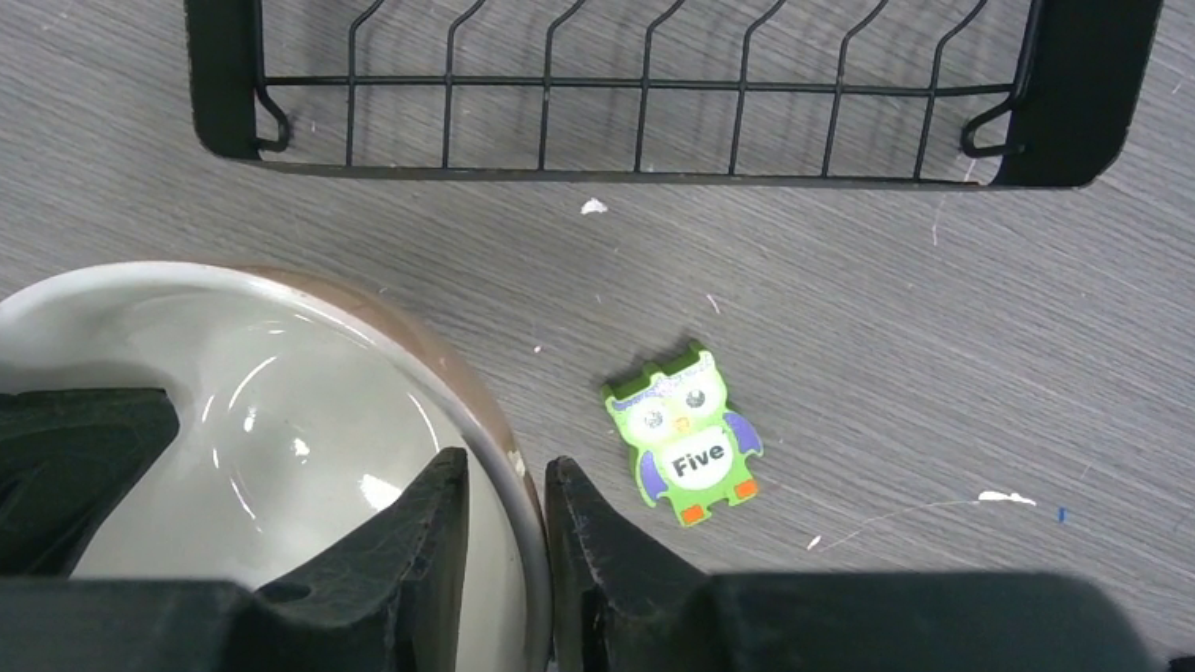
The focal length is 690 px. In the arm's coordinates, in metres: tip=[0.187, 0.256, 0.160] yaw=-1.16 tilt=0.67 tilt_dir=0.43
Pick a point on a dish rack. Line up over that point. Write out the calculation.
Dish rack: pixel (222, 95)
Where the gripper would land: (514, 359)
Error right in the picture ≈ -0.091 m
Error up in the picture ≈ 0.095 m
Picture right, in the arm's axes = (cos(yaw), sin(yaw)) = (cos(-1.16), sin(-1.16)) = (0.399, -0.917)
Picture up, in the arm's axes = (-sin(yaw), cos(yaw)) = (0.917, 0.399)
Move = error right × picture right + error up × picture up = -0.091 × (0.399, -0.917) + 0.095 × (0.917, 0.399) = (0.051, 0.121) m
Goal = tip + move = (0.187, 0.256) + (0.051, 0.121) = (0.238, 0.377) m
Length of the move = √(0.051² + 0.121²) = 0.131 m
Already lined up (within 0.02 m)? 0.131 ≥ 0.02, so no
